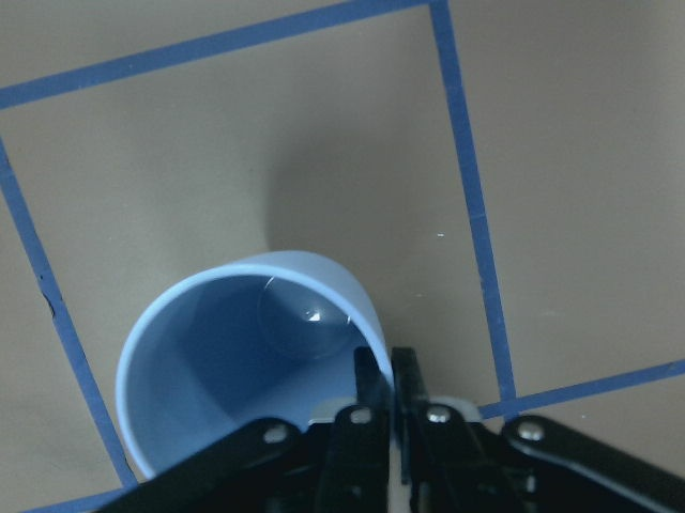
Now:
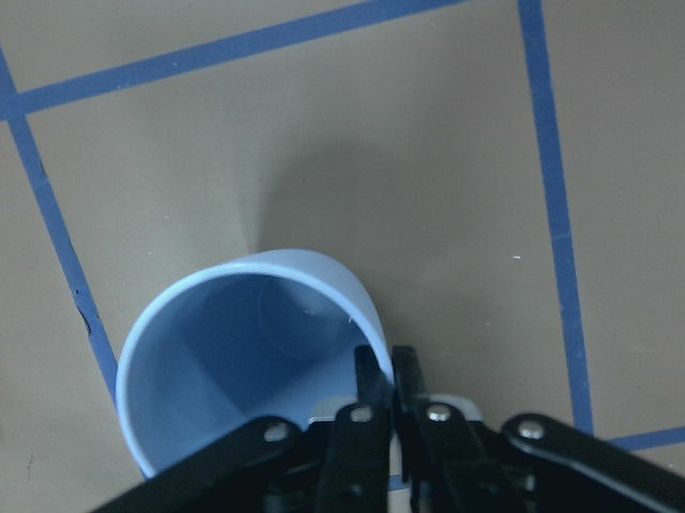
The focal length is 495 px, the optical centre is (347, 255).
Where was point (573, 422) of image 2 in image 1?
[496, 381]
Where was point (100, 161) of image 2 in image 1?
[62, 156]
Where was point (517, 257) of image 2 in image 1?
[441, 234]
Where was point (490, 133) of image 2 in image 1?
[414, 127]
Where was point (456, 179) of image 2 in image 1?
[385, 167]
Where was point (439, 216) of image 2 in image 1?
[372, 200]
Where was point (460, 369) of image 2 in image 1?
[395, 336]
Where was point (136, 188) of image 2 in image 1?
[97, 180]
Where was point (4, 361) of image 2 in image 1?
out of view
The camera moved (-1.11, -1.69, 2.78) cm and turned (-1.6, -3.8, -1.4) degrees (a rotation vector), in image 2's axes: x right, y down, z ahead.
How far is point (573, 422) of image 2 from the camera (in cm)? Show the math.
In image 1: (496, 381)
Lens distortion: small
Corrected for the turn = (496, 381) rotated by (1.6, 3.8, 1.4) degrees = (528, 373)
Parallax in y = 373 - 422 = -49 px
Pixels from centre = 373 - 255 = 118 px
Depth = (focal length × move down - pixels from centre × move ahead) / parallax = (495 × (-1.69) - 118 × 2.78) / (-49) = (-836.55 - 328.04) / (-49) = -1164.59 / (-49) = 23.8 cm
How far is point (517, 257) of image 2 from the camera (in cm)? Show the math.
In image 1: (441, 234)
Lens distortion: small
Corrected for the turn = (441, 234) rotated by (1.6, 3.8, 1.4) degrees = (476, 222)
Parallax in x = 476 - 517 = -41 px
Pixels from centre = 476 - 347 = 129 px
Depth = (focal length × move right - pixels from centre × move ahead) / parallax = (495 × (-1.11) - 129 × 2.78) / (-41) = (-549.45 - 358.62) / (-41) = -908.07 / (-41) = 22.1 cm
